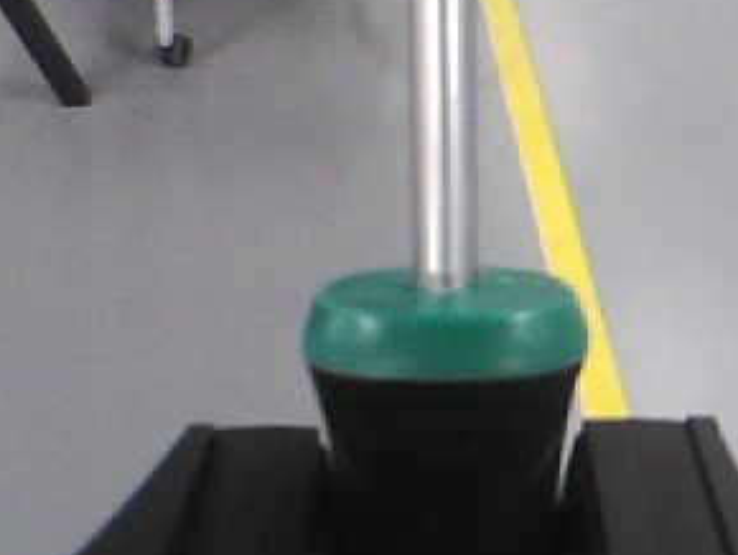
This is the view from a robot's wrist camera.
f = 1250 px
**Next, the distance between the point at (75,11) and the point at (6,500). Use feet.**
3.0

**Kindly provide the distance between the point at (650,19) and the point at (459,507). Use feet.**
6.5

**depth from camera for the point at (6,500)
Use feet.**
4.5

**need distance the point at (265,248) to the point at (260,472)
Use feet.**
5.0

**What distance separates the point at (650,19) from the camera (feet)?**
6.5

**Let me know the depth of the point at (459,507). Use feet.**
0.3

